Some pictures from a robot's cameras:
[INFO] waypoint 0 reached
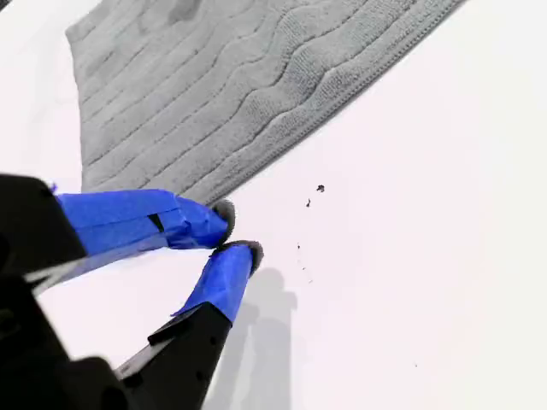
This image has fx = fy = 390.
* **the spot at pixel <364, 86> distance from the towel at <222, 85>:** 0.09 m
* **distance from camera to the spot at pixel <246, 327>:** 0.16 m
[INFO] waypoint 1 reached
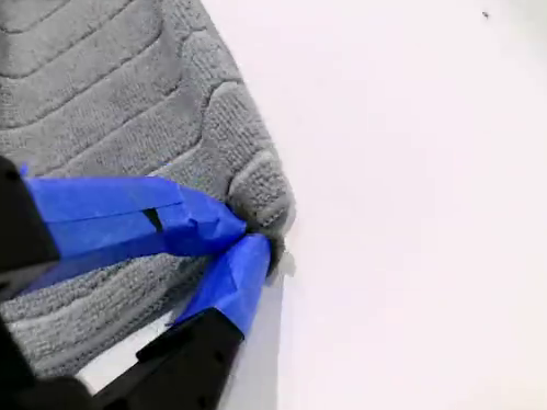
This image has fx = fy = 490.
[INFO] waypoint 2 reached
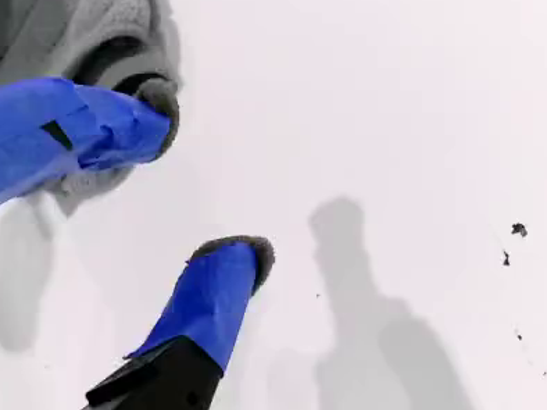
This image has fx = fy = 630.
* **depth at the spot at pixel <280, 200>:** 0.22 m
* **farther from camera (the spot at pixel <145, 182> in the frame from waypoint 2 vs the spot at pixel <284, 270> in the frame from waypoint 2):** the spot at pixel <145, 182> in the frame from waypoint 2
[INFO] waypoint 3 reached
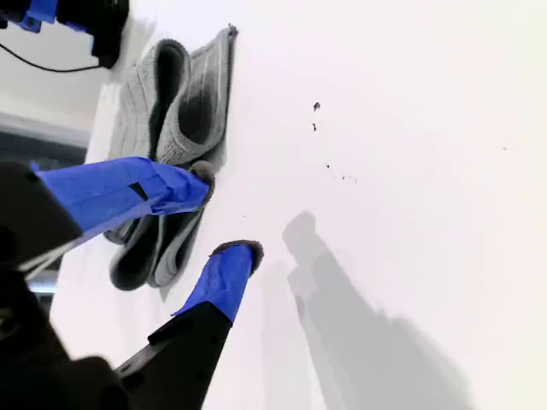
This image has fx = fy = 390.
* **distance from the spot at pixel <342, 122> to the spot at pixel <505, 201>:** 0.06 m
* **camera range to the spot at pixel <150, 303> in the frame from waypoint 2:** 0.25 m
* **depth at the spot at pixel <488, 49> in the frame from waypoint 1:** 0.14 m
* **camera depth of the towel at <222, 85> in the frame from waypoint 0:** 0.22 m
